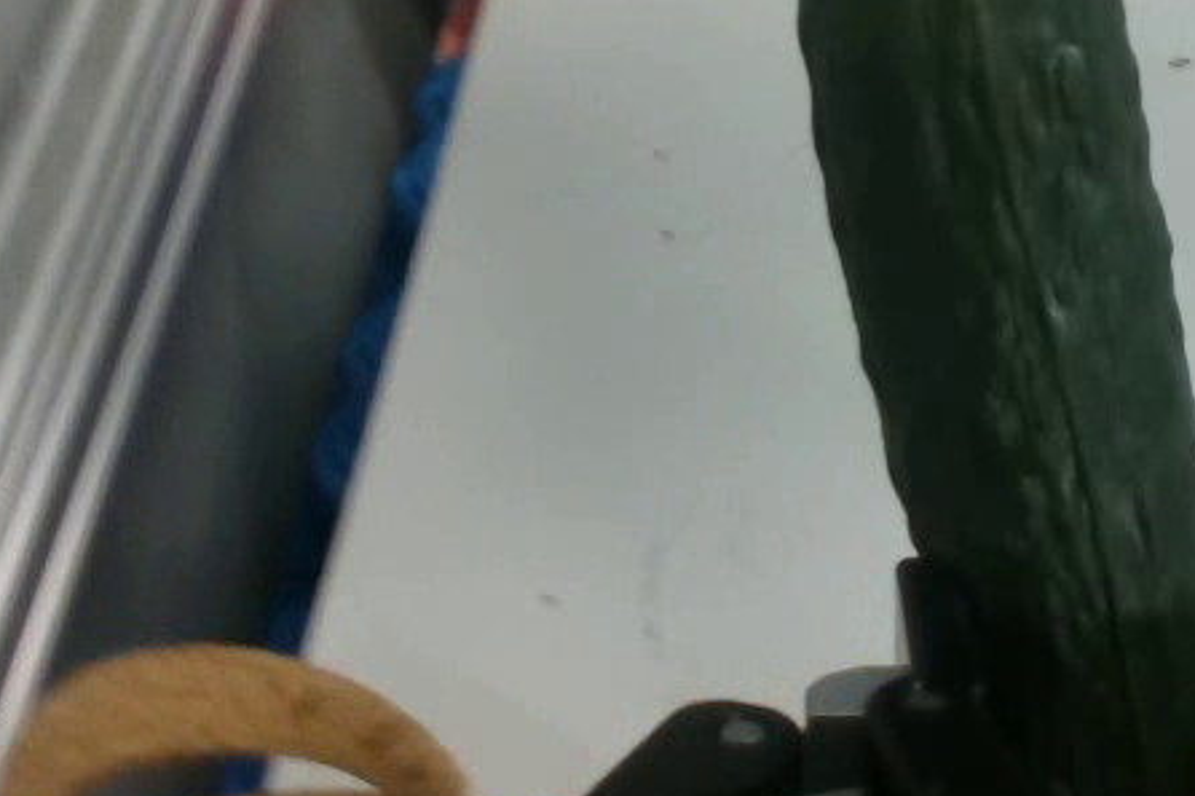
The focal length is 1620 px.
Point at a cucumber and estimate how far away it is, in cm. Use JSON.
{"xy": [1000, 237], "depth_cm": 14.5}
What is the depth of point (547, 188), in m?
0.565
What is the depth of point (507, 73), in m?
0.590
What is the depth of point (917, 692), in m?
0.134
